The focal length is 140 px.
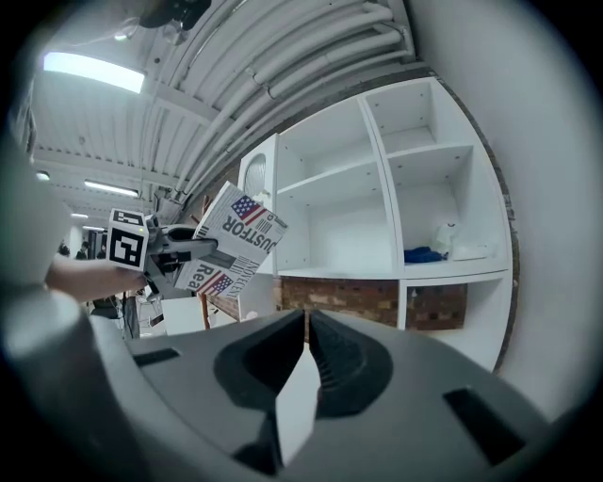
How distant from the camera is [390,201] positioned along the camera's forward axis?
0.32 meters

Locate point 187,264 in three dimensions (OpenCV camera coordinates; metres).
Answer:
(-0.236, 0.047, 0.235)

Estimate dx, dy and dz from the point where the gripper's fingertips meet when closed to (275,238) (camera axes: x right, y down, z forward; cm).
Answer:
(-6.6, -5.8, 23.1)

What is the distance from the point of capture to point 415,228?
465 mm

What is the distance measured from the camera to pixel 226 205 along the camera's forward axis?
0.769 ft

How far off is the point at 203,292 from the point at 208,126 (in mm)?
1805

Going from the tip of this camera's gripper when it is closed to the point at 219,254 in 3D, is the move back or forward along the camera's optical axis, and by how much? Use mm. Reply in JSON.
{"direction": "forward", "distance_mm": 164}

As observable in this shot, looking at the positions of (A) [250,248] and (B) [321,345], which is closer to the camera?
(B) [321,345]

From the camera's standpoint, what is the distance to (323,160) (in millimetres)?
722

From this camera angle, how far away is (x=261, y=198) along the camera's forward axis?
0.58 m

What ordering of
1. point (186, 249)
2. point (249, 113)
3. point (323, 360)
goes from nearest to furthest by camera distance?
point (323, 360) < point (186, 249) < point (249, 113)

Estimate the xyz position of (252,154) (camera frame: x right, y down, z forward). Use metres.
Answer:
(-0.287, -0.467, 0.676)

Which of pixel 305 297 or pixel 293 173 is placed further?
pixel 305 297

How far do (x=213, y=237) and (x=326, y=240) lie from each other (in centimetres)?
51.5

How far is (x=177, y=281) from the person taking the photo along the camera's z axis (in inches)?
9.09

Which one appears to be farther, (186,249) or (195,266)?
(195,266)

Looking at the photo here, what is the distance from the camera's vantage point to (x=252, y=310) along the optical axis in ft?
2.35

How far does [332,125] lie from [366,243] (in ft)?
1.80

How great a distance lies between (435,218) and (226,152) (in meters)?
1.95

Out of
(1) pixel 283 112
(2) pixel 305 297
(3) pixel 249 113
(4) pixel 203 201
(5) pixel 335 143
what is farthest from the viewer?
(4) pixel 203 201

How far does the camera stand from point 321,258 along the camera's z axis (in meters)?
0.69

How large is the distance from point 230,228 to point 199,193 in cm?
298.7

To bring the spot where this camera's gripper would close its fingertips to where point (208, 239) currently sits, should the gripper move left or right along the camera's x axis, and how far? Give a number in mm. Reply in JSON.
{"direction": "left", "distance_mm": 178}

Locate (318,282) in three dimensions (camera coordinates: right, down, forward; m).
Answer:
(0.072, 0.234, 0.769)

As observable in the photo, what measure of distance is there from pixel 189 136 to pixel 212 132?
881 mm

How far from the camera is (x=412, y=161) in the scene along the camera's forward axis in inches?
12.70

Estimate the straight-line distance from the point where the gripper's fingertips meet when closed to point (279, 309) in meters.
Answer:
0.93
